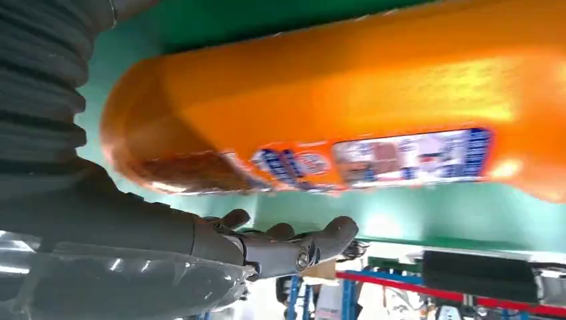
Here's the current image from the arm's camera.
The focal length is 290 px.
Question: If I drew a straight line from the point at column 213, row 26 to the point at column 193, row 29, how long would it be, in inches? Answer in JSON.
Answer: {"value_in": 0.4}

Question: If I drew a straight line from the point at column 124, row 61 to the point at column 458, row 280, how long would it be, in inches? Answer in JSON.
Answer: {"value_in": 33.0}

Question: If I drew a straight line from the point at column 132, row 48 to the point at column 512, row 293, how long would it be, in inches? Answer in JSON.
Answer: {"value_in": 34.3}

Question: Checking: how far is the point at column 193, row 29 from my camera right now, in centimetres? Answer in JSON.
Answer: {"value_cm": 13.6}

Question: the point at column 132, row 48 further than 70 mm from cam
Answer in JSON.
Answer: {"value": true}

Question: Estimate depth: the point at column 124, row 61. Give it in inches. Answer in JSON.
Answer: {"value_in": 6.6}

